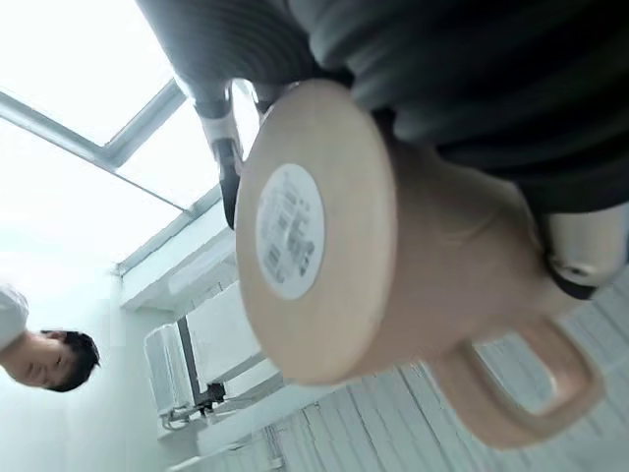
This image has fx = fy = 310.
is the surface at 205,111 nearer to camera compared to the surface at 292,46 Answer: no
Guess how far the surface at 403,154 is from the lens. [centimetres] Digits only. Answer: 6.3
Would you say the surface at 381,224 is behind the surface at 423,356, depth-wise, from the camera's view? Answer: no
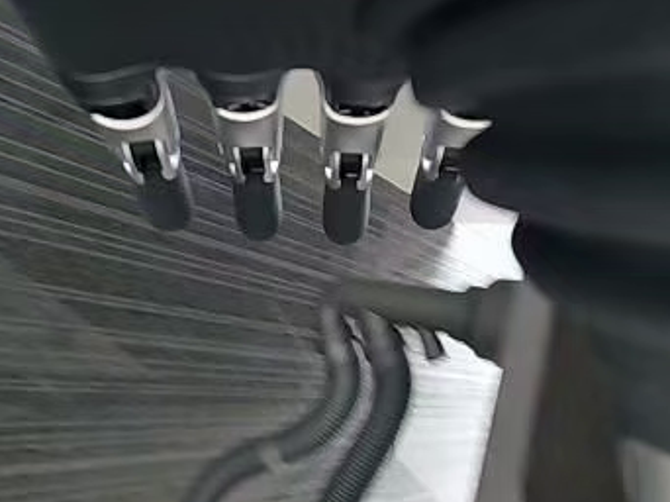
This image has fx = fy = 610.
is the surface at 494,36 nearer to camera compared to the surface at 55,126 Answer: yes
Guess how far the surface at 518,77 is from the lens. [centimetres] Digits only. Answer: 6.7
Would you say the surface at 318,65 is behind the surface at 594,244, depth-wise, from the camera's view? Answer: yes
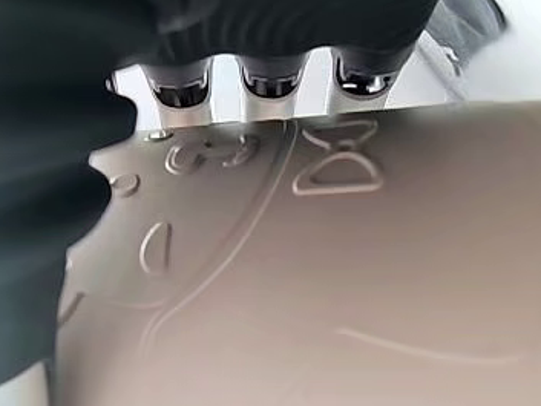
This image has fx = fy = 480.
is the surface at 514,331 nearer to camera compared to the surface at 164,201 Answer: yes
Guess how far the surface at 480,405 is from the lens. [centimetres] Digits only. Answer: 7.1
Would you say the surface at 163,199 is behind the surface at 135,394, depth-wise, from the camera's view? Answer: yes
